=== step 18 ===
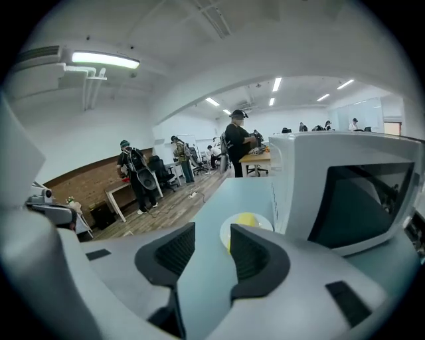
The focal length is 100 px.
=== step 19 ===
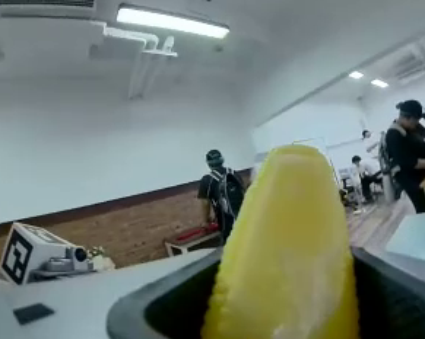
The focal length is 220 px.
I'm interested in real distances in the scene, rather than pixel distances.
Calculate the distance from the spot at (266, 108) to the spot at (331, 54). About 1.44m, straight-line.
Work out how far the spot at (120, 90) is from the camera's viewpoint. I'd say 3.18m.
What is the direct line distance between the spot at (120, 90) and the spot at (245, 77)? Around 2.04m, point to point.
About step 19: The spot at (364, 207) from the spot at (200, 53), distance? ~3.98m
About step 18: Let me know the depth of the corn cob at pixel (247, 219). 0.29m.
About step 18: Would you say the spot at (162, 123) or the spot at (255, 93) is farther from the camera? The more distant is the spot at (255, 93).
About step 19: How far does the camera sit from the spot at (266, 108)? I'd estimate 3.48m.
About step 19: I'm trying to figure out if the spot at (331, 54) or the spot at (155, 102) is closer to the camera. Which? The spot at (331, 54), it seems.
